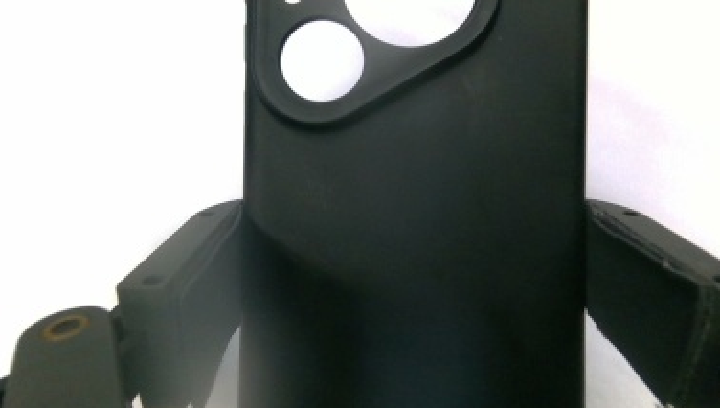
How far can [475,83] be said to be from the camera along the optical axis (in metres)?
0.076

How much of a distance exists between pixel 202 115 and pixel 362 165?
0.374 feet

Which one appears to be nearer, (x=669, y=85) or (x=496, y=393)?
(x=496, y=393)

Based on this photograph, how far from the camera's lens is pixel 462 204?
8.0 centimetres

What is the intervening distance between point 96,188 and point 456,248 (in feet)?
0.477

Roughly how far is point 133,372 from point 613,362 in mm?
135

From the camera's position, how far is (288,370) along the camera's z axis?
0.082 metres

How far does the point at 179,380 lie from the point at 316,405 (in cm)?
2.6

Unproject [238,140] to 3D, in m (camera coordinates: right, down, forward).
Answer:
(-0.048, -0.025, 0.167)

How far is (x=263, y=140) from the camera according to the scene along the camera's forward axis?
0.085 m

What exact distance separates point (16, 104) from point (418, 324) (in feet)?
0.640

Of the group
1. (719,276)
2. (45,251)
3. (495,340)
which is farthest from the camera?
(45,251)

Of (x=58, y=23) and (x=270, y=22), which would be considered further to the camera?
(x=58, y=23)

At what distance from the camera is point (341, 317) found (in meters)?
0.080

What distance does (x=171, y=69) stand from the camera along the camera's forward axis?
7.14 inches

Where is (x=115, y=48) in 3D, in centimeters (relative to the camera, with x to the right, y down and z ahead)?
(-10.9, -6.9, 18.7)

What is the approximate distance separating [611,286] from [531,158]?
0.092 ft

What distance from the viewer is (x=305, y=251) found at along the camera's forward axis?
0.081m

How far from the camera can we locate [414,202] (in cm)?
8.1

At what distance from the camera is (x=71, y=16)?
0.195 m

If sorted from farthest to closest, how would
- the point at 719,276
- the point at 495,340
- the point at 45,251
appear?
1. the point at 45,251
2. the point at 495,340
3. the point at 719,276

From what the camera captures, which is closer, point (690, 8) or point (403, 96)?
point (403, 96)

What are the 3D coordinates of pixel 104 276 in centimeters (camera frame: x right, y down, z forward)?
(-9.0, 2.6, 14.9)
